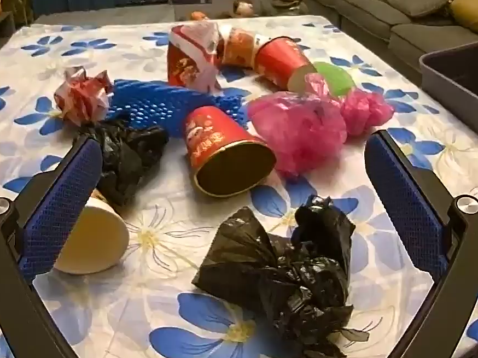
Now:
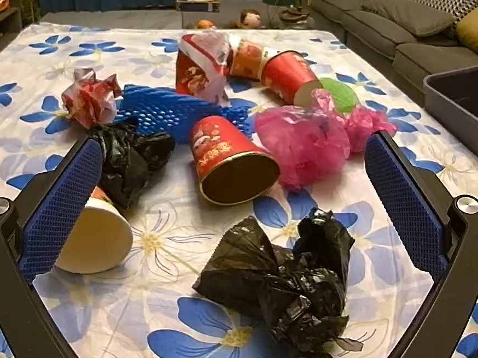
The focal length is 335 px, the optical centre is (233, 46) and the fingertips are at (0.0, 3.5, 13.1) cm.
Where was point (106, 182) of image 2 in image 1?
[101, 180]
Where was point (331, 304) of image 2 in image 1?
[333, 295]
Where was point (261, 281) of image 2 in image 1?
[260, 274]
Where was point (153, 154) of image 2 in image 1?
[147, 149]
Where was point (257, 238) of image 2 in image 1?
[253, 229]
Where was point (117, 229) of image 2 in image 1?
[114, 227]
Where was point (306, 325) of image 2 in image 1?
[308, 317]
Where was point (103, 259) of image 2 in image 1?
[101, 258]
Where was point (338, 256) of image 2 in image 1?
[338, 244]
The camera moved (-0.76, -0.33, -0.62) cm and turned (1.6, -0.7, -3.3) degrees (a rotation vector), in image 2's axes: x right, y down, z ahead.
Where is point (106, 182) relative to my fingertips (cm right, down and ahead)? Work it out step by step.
Same point in image 1: (101, 180)
Lens distortion: too large to triangulate
Depth by eye ≈ 26.1 cm
Right of the camera ≈ -11.2 cm
Down from the camera ≈ 12.0 cm
Offset = (right, down, depth) - fingertips = (-11.2, 12.0, 26.1) - (0.0, 3.5, 13.1) = (-11.2, 8.5, 13.0) cm
Between the fingers? no
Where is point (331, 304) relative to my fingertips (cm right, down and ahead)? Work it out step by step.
Same point in image 1: (333, 295)
Lens distortion: too large to triangulate
Depth by eye ≈ 16.2 cm
Right of the camera ≈ 6.4 cm
Down from the camera ≈ 16.9 cm
Offset = (right, down, depth) - fingertips = (6.4, 16.9, 16.2) - (0.0, 3.5, 13.1) = (6.4, 13.4, 3.1) cm
Between the fingers? no
